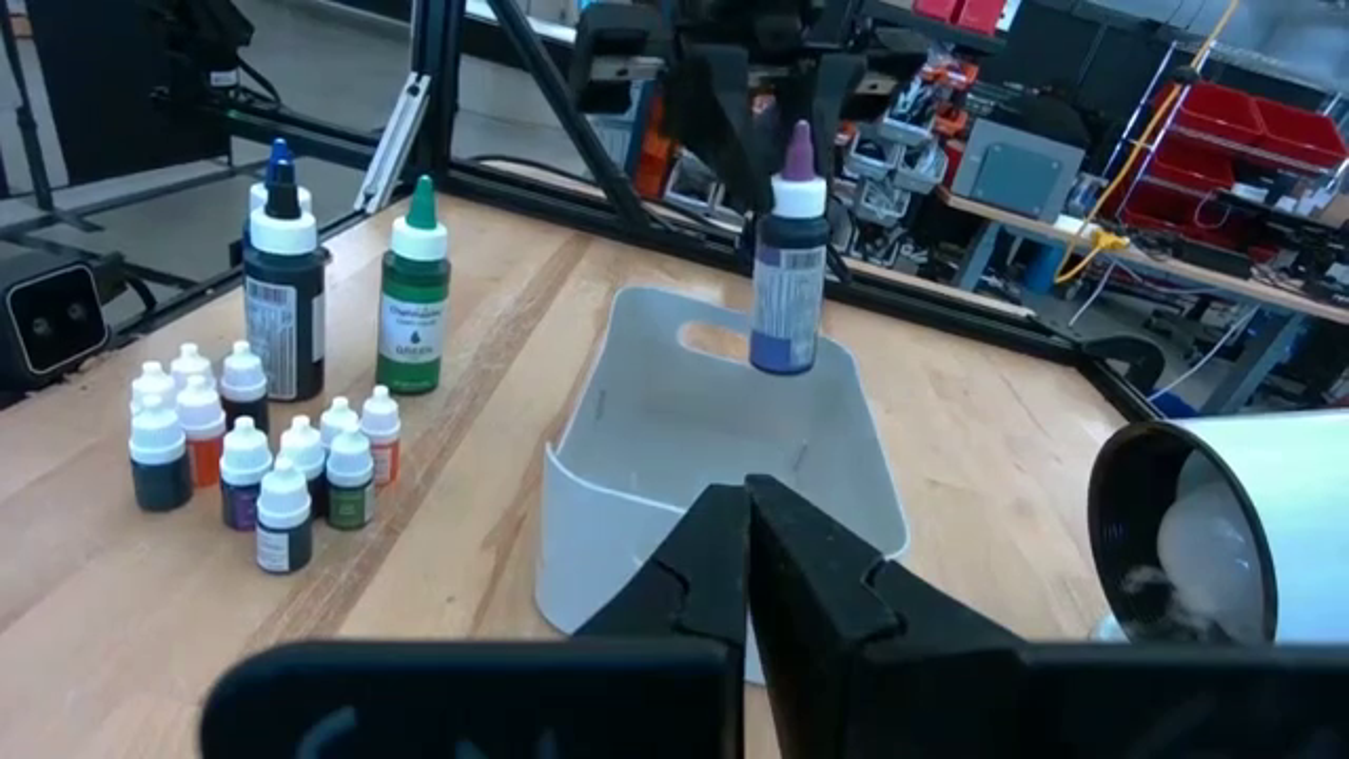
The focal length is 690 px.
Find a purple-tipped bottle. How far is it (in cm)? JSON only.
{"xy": [793, 228], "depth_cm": 31.2}
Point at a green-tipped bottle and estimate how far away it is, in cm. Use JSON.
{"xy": [414, 283], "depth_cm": 35.5}
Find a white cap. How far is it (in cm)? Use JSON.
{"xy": [157, 443], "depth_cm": 26.2}
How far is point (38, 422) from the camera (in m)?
0.297
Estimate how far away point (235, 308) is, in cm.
41.7
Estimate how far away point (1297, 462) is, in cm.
24.4
